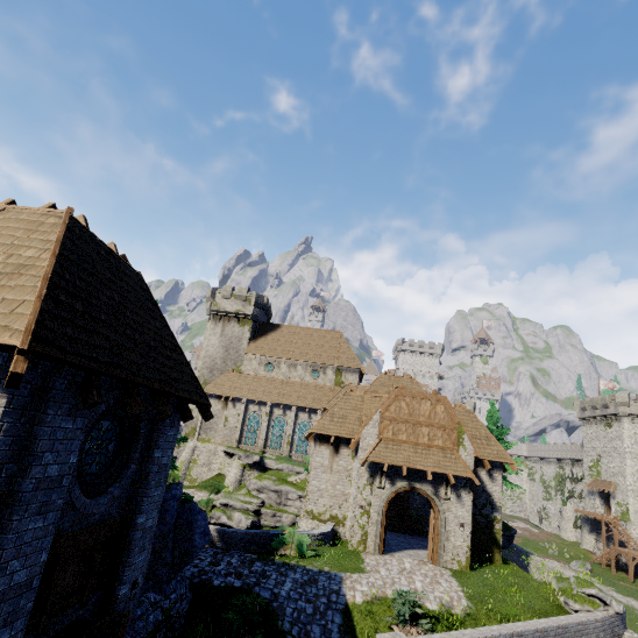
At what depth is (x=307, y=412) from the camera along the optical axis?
42.6 m

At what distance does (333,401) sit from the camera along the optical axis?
131 ft

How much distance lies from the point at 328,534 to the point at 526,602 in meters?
9.71

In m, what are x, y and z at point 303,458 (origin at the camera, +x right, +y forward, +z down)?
(-1.79, 39.80, 15.33)

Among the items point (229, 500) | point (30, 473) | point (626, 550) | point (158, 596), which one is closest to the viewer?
point (30, 473)

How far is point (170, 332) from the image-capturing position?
1077 cm

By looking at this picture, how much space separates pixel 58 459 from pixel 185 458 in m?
38.9

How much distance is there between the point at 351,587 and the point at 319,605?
173 cm

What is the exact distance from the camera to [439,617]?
44.9ft

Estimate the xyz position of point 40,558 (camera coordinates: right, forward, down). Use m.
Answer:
(-4.36, 5.46, 3.75)

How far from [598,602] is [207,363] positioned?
42.4 meters

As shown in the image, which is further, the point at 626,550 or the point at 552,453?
the point at 552,453

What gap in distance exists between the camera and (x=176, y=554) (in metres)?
11.3

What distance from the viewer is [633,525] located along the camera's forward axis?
49.0 metres

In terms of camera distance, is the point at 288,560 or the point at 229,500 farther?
the point at 229,500

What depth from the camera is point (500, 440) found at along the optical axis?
32237 millimetres

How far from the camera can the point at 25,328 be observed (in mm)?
4737

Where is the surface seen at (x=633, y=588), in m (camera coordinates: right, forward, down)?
(35.05, 41.01, 30.22)

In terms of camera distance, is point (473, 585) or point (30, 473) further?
point (473, 585)

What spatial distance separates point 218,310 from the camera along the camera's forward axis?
50.0m

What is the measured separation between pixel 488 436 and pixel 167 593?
21134 mm

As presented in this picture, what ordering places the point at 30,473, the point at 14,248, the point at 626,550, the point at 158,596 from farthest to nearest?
the point at 626,550 > the point at 158,596 > the point at 14,248 > the point at 30,473

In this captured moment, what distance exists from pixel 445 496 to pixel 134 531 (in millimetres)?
17149
